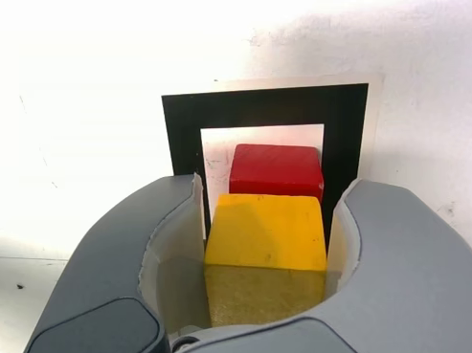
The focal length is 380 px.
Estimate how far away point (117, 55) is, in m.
0.181
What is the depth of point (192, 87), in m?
0.183
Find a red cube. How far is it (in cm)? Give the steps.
Pixel: (263, 169)
Edges: (232, 166), (321, 174)
Span in pixels = sqrt((321 - 232)**2 + (174 - 166)**2) = 89 px
Real span ~ 4.0 cm
Depth = focal length * real span / span in pixels = 380 * 4.0 / 89 = 17.1 cm
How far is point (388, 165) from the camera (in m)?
0.187
